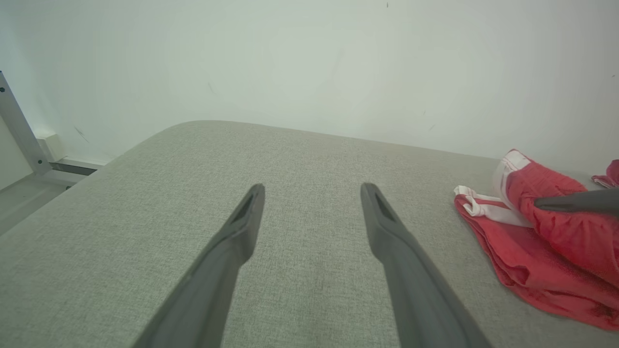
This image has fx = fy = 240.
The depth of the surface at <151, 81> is 24.2 in.
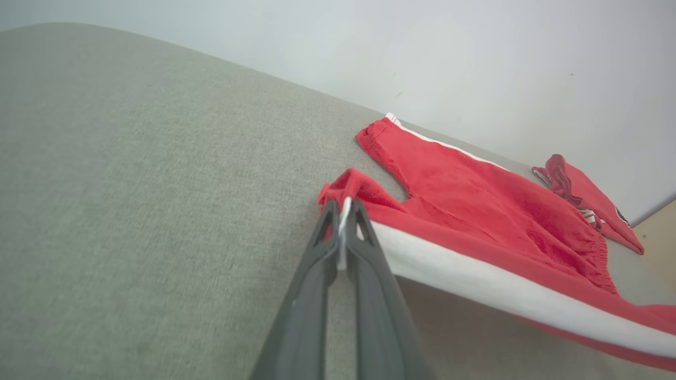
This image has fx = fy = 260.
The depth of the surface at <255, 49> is 20.2 in.
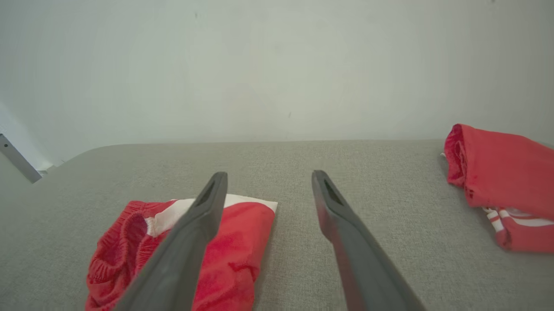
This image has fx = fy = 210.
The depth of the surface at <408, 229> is 8.8 in.
